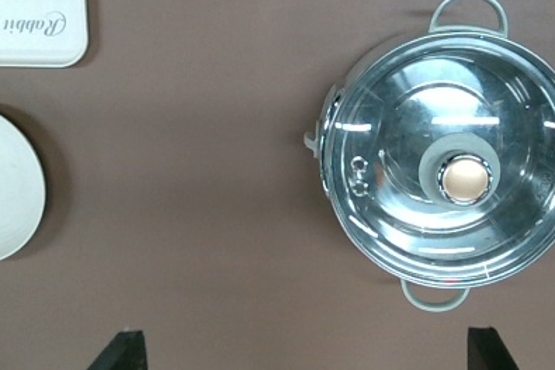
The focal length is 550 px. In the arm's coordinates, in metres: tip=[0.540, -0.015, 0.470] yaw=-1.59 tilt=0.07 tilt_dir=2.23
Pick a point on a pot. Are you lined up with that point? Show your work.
Pot: pixel (447, 144)
Going straight down, the gripper lands at: (349, 143)
Error right in the picture ≈ 0.086 m
Error up in the picture ≈ 0.007 m
Picture right, in the arm's axes = (cos(yaw), sin(yaw)) = (cos(-1.59), sin(-1.59)) = (-0.019, -1.000)
Picture up, in the arm's axes = (-sin(yaw), cos(yaw)) = (1.000, -0.019)
Move = error right × picture right + error up × picture up = 0.086 × (-0.019, -1.000) + 0.007 × (1.000, -0.019) = (0.005, -0.086) m
New position = tip + move = (0.540, -0.015) + (0.005, -0.086) = (0.545, -0.101) m
Distance to move = √(0.005² + (-0.086)²) = 0.086 m
Lined up (within 0.02 m)? 0.086 ≥ 0.02, so no
